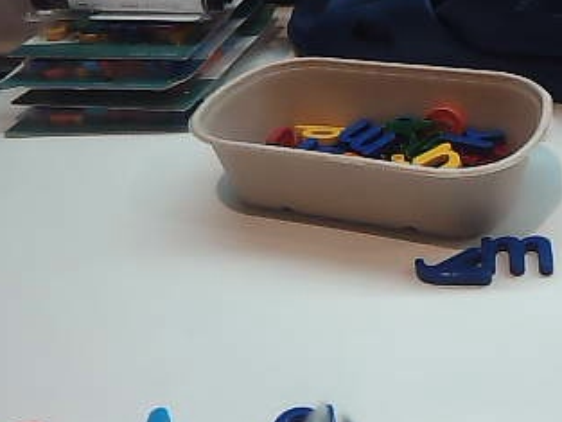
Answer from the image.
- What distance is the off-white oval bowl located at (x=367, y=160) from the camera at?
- 38.2 cm
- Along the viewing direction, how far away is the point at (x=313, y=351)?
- 35.2 cm
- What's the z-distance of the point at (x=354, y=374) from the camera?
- 33.7 cm
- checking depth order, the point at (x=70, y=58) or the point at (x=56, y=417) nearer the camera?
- the point at (x=56, y=417)
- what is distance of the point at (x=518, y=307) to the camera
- 35.1 cm
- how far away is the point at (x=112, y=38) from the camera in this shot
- 57.9 cm
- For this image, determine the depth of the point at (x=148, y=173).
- 50.5 cm
